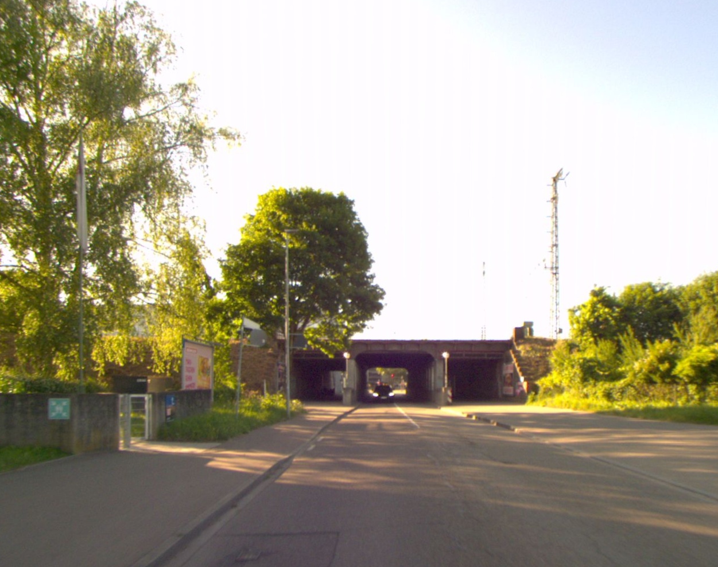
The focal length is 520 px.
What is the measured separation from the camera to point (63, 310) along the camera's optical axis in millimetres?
19362

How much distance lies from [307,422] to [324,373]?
56098 millimetres

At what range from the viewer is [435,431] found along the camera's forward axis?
17665 mm

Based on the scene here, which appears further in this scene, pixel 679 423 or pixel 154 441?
pixel 679 423

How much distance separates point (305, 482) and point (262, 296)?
17310 millimetres

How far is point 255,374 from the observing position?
4136 centimetres

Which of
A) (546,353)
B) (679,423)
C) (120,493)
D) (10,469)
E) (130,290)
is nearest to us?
(120,493)

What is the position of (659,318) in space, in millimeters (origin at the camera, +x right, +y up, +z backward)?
(23134, -2731, -39722)

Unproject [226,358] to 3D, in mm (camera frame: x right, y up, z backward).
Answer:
(-9131, -5266, -36325)

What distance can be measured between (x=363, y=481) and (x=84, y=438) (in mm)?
6000

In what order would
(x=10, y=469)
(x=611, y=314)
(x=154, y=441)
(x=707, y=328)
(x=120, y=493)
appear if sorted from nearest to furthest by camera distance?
(x=120, y=493)
(x=10, y=469)
(x=154, y=441)
(x=707, y=328)
(x=611, y=314)

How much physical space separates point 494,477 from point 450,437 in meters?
7.26

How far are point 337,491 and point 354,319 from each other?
21062 mm

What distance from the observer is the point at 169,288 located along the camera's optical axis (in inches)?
1004

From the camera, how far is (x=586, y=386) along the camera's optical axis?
101 feet

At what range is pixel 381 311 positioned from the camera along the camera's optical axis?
2989 cm

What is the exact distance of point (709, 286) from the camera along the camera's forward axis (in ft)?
124

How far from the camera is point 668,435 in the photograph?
48.2 ft

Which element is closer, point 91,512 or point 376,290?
point 91,512

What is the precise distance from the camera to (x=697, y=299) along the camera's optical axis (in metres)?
38.3

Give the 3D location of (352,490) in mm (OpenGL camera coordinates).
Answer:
(-107, -3235, -7755)

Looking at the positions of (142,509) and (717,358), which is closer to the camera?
(142,509)

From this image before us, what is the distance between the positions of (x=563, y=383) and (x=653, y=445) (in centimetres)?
2201
